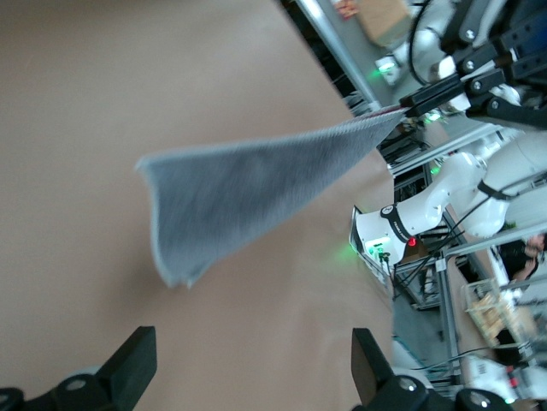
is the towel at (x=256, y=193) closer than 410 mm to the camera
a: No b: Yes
b
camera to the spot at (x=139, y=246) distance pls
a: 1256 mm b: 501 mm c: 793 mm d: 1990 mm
b
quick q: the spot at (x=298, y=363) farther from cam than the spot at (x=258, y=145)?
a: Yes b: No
a
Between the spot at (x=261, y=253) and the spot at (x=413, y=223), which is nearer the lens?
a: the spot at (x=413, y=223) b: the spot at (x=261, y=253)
b
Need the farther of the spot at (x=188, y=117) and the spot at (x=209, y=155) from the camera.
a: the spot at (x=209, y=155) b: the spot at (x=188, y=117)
b
